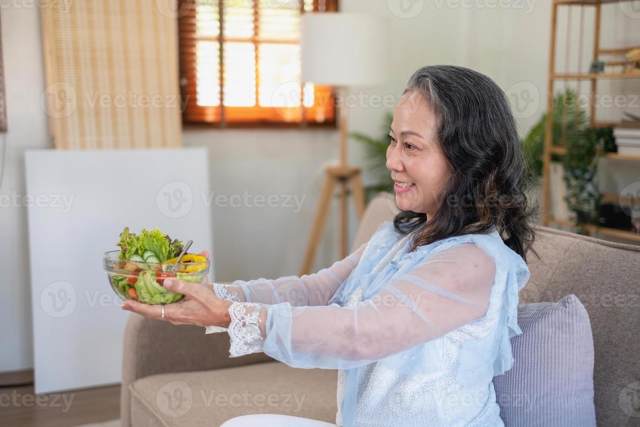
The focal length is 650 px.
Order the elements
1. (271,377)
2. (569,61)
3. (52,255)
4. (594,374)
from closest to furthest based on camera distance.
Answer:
(594,374), (271,377), (52,255), (569,61)

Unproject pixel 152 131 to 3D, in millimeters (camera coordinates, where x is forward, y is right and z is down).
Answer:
(3027, -786, -384)

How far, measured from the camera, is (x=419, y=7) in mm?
3875

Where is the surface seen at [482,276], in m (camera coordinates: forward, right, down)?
(1.21, 0.30, 0.12)

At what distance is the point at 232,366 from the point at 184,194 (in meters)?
1.06

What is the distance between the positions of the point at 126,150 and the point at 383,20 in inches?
54.8

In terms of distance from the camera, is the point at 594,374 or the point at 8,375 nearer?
the point at 594,374

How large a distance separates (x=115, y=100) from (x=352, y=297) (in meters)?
1.94

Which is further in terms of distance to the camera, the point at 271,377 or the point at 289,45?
the point at 289,45

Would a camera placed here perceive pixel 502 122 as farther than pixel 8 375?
No

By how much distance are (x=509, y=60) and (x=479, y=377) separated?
2800mm

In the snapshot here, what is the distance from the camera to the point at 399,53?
389 cm

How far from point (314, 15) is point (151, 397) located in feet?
6.46

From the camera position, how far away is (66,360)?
287 centimetres

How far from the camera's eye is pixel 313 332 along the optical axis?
1.11m

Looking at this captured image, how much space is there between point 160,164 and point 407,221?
169cm

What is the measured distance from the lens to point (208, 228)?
120 inches

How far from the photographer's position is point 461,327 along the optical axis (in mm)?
1215

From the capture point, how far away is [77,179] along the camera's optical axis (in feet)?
9.15

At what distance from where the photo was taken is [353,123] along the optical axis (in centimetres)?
386

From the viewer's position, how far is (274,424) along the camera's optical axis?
145 centimetres

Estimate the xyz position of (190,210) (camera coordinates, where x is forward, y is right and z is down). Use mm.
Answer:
(3002, -603, -13)

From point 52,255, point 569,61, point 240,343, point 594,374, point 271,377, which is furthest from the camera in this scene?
point 569,61
